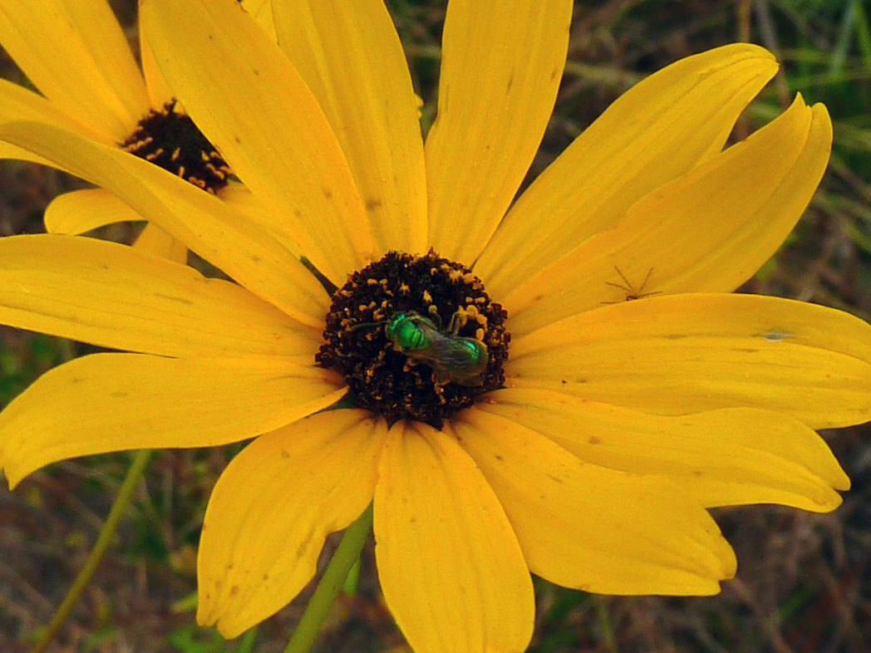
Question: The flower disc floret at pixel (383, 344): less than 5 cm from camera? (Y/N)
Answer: N

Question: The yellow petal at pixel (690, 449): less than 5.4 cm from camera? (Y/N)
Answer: N

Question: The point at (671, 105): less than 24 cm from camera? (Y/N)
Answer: Y

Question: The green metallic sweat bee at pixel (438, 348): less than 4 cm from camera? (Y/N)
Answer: N

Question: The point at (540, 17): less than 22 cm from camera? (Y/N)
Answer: Y

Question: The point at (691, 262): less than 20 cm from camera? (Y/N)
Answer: Y

